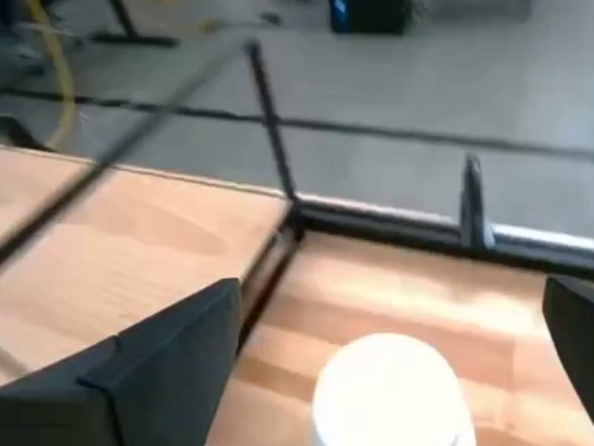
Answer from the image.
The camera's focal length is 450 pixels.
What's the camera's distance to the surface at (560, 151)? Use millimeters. 1416 millimeters
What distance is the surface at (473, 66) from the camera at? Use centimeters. 198 centimeters
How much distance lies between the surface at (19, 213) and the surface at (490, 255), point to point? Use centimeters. 40 centimeters
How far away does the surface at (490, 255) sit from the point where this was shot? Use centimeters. 33 centimeters
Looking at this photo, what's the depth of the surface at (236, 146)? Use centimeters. 195 centimeters
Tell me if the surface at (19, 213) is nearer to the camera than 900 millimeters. yes
